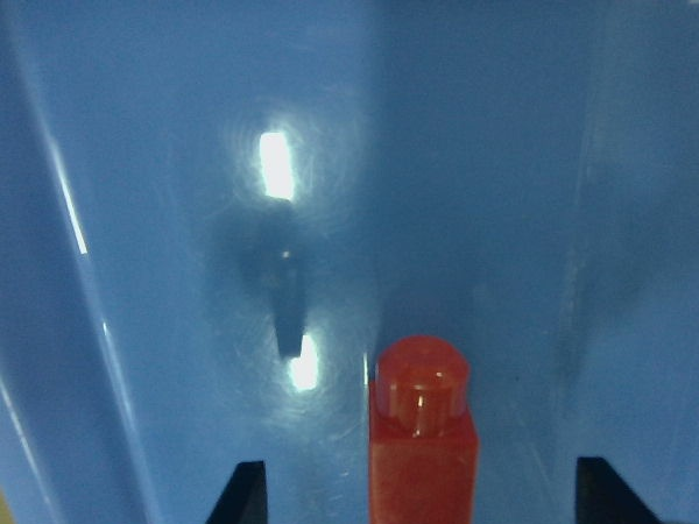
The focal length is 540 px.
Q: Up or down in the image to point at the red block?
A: up
